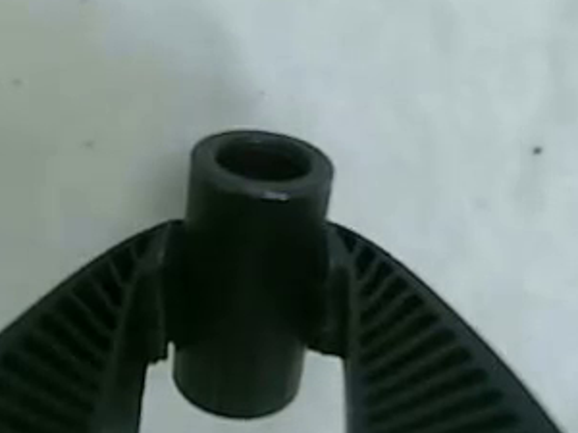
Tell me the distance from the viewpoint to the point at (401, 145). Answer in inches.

5.1 inches.

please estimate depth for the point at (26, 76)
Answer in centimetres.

12.5 centimetres.

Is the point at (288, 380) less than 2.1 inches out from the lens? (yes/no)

No.

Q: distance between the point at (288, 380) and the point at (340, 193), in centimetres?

2.8 centimetres.

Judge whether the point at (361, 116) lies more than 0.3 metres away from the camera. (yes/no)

No.

